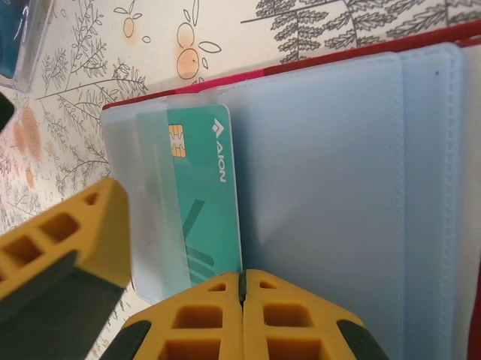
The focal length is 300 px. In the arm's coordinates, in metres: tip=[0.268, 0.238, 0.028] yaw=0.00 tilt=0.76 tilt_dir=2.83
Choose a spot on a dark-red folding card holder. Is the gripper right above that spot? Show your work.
Dark-red folding card holder: pixel (316, 61)
Going straight down, the gripper lands at: (263, 273)
Error right in the picture ≈ 0.014 m
Error up in the picture ≈ 0.067 m
Picture right, in the arm's axes = (cos(yaw), sin(yaw)) = (cos(0.00), sin(0.00)) = (1.000, 0.000)
Picture up, in the arm's axes = (-sin(yaw), cos(yaw)) = (0.000, 1.000)
Move = error right * picture right + error up * picture up = 0.014 * (1.000, 0.000) + 0.067 * (0.000, 1.000) = (0.014, 0.067) m
New position = tip + move = (0.268, 0.238) + (0.014, 0.067) = (0.282, 0.305) m
Length of the move = sqrt(0.014^2 + 0.067^2) = 0.068 m
Lined up (within 0.02 m)? 0.068 >= 0.02, so no
